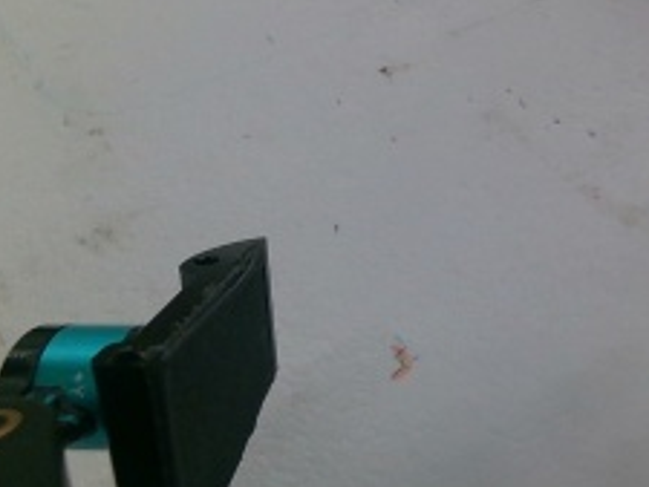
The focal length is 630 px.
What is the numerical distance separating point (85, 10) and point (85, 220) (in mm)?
141

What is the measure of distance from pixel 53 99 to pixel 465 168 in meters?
0.168

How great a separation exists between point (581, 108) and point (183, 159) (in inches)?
6.04

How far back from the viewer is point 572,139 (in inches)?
8.87

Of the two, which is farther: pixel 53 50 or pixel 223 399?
pixel 53 50

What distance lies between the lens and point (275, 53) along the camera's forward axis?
0.279 meters

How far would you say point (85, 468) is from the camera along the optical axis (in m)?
0.163

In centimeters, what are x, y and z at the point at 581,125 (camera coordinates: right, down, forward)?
(9.9, -4.6, 23.0)

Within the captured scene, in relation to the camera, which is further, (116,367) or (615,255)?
(615,255)

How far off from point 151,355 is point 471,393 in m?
0.113

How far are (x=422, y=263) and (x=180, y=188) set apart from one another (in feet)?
0.297

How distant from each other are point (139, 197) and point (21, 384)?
15.2cm

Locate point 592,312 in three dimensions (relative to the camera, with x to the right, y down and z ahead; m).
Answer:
(0.080, 0.021, 0.176)

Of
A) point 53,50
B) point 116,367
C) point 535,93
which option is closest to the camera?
point 116,367

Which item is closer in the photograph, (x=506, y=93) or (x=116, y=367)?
(x=116, y=367)

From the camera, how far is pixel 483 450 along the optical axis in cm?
15.5

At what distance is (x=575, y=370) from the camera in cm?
16.5

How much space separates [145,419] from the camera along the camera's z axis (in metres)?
0.073

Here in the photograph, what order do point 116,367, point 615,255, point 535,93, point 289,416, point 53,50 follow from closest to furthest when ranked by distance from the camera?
point 116,367 < point 289,416 < point 615,255 < point 535,93 < point 53,50

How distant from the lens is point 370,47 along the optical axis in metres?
0.276

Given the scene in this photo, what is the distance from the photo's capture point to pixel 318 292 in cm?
19.3

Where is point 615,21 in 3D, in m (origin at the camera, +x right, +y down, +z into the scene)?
(0.136, -0.104, 0.274)

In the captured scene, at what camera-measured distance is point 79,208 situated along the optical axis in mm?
228
